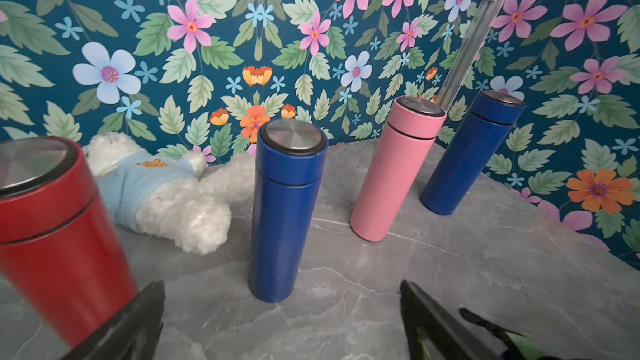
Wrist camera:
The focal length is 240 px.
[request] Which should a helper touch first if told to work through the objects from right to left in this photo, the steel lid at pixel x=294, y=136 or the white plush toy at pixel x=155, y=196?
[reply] the steel lid
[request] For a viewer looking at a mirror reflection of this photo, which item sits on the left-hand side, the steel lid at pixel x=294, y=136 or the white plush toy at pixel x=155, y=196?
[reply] the steel lid
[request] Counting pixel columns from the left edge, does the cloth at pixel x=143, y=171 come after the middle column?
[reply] no
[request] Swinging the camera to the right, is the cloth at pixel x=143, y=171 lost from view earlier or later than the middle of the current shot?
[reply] earlier
